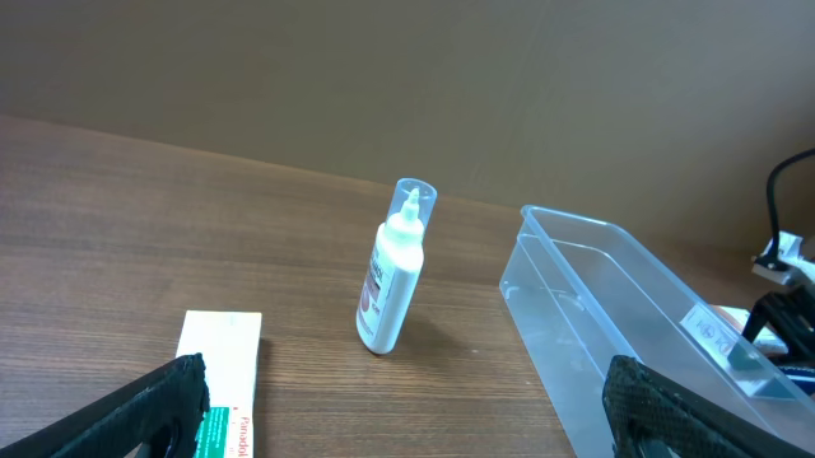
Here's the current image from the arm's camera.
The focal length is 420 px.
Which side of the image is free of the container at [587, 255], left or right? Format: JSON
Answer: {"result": "left"}
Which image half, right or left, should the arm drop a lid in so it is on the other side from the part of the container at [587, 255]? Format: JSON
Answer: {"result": "left"}
